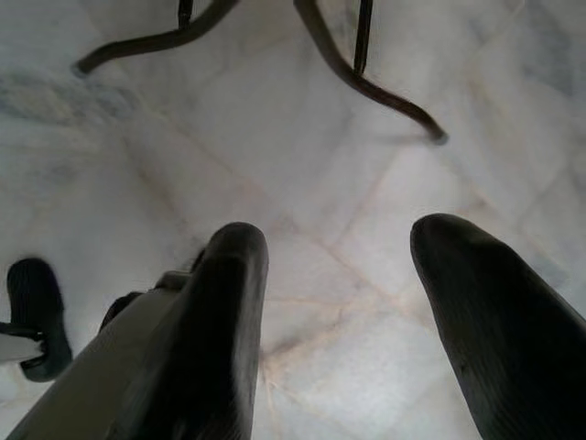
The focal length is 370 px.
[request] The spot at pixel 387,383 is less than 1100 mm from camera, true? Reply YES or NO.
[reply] YES.
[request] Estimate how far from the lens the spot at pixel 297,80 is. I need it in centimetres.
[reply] 63.9
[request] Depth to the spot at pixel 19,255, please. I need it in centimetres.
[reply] 58.7
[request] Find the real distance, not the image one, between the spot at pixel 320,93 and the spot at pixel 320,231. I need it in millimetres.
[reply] 242
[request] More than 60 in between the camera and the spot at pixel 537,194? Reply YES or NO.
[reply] NO.
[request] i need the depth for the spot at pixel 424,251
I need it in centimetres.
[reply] 9.5
